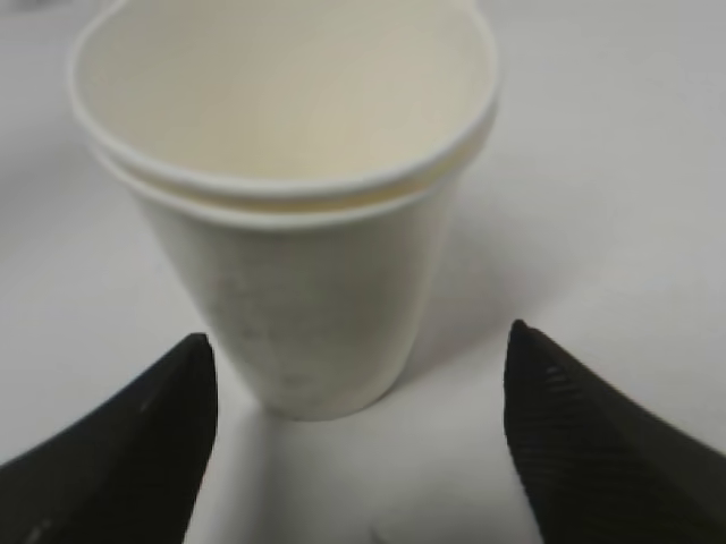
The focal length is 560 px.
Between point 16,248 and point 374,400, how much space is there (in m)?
0.13

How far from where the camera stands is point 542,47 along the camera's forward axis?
0.27 m

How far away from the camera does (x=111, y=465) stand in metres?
0.07

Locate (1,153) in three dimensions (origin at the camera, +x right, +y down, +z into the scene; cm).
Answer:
(-14.4, -3.9, 22.3)

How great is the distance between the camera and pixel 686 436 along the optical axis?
79 mm

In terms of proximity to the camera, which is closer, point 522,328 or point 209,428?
point 209,428

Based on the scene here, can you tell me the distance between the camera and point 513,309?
16.7 cm

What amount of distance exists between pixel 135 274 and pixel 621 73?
0.22 m

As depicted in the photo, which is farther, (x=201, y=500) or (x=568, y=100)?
(x=568, y=100)

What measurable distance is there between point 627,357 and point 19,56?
0.30 m

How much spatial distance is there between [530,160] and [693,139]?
6.6 centimetres

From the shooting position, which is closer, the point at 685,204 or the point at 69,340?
the point at 69,340

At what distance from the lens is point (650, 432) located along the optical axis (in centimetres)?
7.9

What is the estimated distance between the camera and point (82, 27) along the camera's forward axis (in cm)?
29.0

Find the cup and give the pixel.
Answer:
(297, 193)

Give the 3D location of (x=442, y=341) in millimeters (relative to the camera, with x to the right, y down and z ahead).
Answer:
(22, 26, 160)

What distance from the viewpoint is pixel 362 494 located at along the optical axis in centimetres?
13.2

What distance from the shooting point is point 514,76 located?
0.26 m
